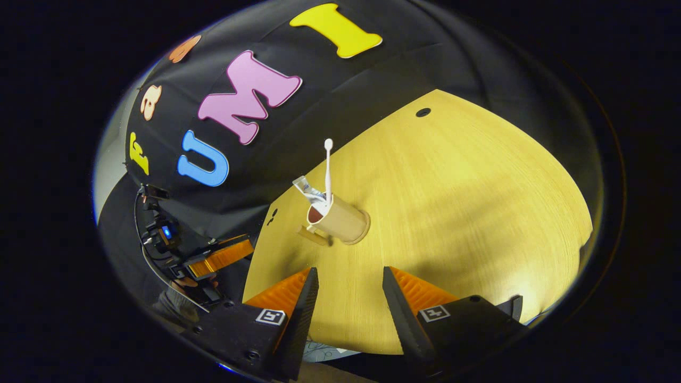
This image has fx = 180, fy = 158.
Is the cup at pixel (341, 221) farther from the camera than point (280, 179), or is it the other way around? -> Point (280, 179)
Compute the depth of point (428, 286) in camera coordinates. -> ~9.6 cm
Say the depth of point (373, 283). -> ~25.7 cm
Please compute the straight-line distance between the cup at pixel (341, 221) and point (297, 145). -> ~50.1 cm
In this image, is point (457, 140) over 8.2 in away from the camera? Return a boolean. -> True
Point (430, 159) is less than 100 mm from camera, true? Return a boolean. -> False
